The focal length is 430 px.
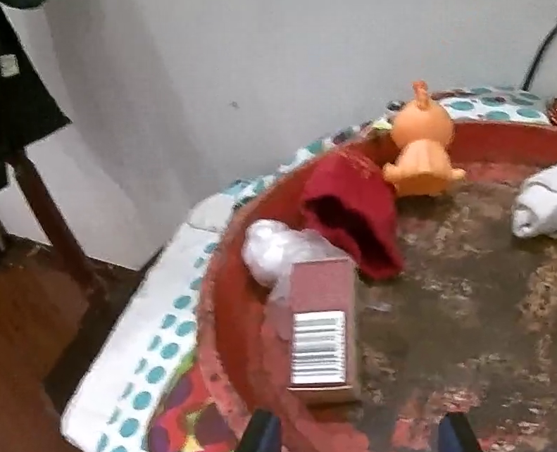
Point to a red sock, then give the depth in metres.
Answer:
(353, 214), 0.241 metres

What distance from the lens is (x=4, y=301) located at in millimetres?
1785

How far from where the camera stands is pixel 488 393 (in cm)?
16.9

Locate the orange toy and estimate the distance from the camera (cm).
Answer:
(422,151), 28.3 cm

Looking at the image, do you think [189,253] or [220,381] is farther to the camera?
[189,253]

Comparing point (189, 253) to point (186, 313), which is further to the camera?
point (189, 253)

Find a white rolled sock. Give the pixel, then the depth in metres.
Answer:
[553,200], 0.227 metres

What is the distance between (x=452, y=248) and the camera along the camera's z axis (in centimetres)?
26.1

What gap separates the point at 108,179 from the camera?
1105 mm

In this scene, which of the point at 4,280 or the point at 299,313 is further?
the point at 4,280

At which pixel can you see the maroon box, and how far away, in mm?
[321,331], 182 mm

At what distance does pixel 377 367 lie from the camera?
200 mm

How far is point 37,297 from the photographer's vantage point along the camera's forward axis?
5.546 ft

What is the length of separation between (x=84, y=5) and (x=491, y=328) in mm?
943

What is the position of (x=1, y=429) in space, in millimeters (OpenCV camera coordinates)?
(-980, 609, 1132)

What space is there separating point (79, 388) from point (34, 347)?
120.4 centimetres

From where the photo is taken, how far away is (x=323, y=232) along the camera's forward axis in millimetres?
240

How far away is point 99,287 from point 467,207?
96.5cm

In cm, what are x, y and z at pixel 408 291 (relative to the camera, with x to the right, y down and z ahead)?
(7.4, 3.7, 23.9)

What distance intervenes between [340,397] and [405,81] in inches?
17.65

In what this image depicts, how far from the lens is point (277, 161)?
0.729m
